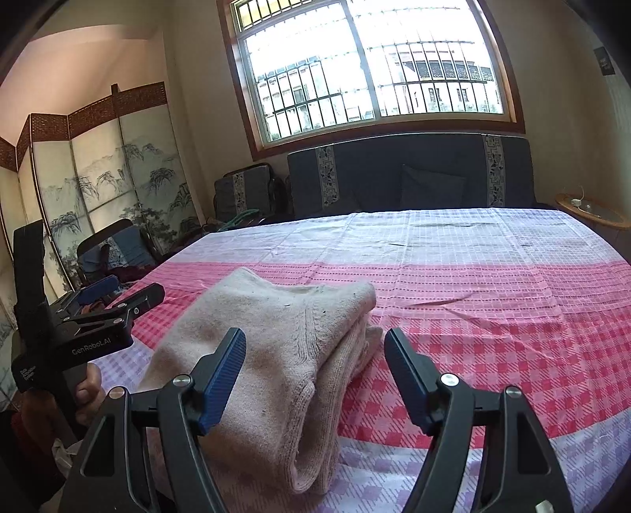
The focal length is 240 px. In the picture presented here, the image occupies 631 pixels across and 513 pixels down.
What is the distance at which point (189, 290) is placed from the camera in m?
0.508

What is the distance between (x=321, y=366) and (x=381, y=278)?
9.09 inches

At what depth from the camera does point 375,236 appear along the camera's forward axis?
1.746ft

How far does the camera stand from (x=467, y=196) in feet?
3.371

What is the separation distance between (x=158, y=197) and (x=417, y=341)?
224.7cm

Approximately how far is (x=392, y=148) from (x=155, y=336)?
131.5 cm

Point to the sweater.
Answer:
[284,347]

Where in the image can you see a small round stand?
[592,211]

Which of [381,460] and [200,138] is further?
[200,138]

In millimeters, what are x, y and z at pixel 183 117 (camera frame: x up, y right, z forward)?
(1427, -1235, 1722)

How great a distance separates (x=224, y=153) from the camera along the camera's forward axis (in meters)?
1.843

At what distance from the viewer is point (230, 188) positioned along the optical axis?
1.767 meters

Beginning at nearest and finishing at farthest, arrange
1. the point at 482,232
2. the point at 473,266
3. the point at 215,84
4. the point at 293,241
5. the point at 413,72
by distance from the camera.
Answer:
the point at 473,266, the point at 482,232, the point at 293,241, the point at 413,72, the point at 215,84

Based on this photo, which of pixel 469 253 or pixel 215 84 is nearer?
pixel 469 253

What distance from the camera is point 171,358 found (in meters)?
0.205

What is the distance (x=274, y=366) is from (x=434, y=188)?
3.836ft

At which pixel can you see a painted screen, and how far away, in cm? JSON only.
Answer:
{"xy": [118, 186], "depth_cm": 146.7}

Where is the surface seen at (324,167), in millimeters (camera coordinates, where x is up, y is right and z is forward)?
(620, 64, 1393)

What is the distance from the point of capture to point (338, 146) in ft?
4.291

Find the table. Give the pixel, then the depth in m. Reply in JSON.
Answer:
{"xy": [493, 316], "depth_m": 0.243}

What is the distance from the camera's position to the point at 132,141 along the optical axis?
1437mm
